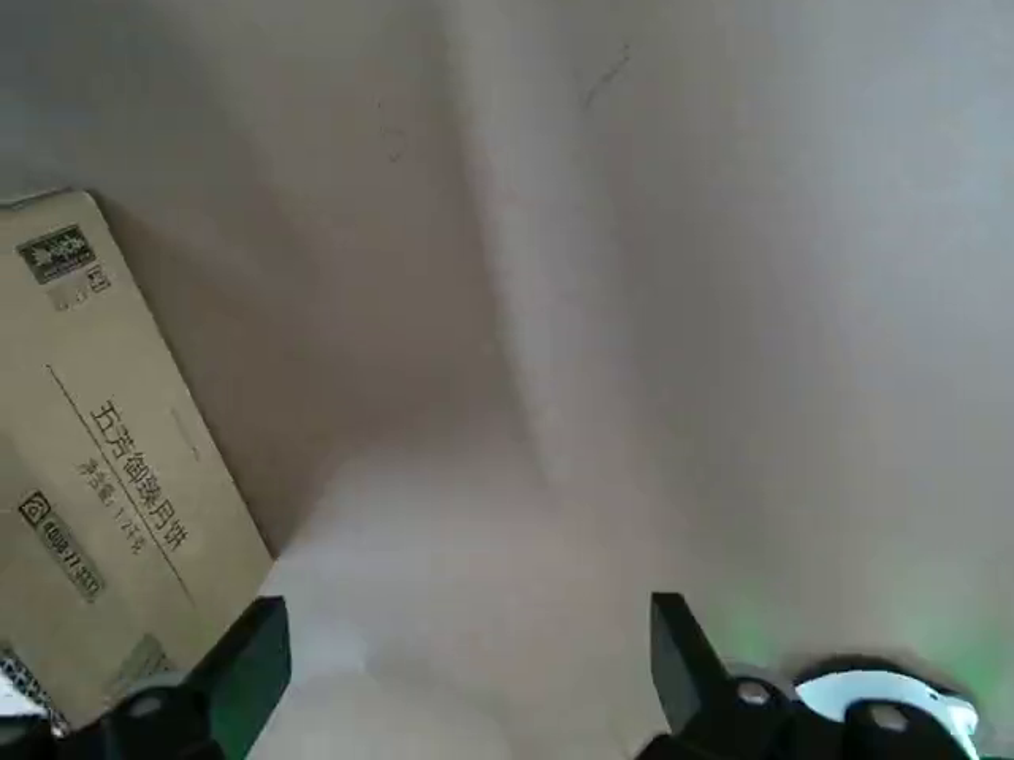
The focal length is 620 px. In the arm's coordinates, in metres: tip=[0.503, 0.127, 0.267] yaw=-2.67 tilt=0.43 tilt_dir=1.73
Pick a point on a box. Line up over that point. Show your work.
Box: at (135, 554)
Spot straight below the gripper: (553, 261)
Offset right in the image ~ -0.272 m
Offset up in the image ~ -0.180 m
Image right, in the arm's axes = (cos(yaw), sin(yaw)) = (cos(-2.67), sin(-2.67)) = (-0.891, -0.454)
Image up, in the arm's axes = (-sin(yaw), cos(yaw)) = (0.454, -0.891)
Move = offset right * image right + offset up * image up = -0.272 * (-0.891, -0.454) + (-0.180) * (0.454, -0.891) = (0.161, 0.284) m
New position = tip + move = (0.503, 0.127) + (0.161, 0.284) = (0.664, 0.411) m
Length of the move = sqrt(0.161**2 + 0.284**2) = 0.326 m
Lined up before moving (within 0.02 m)? 0.326 >= 0.02, so no
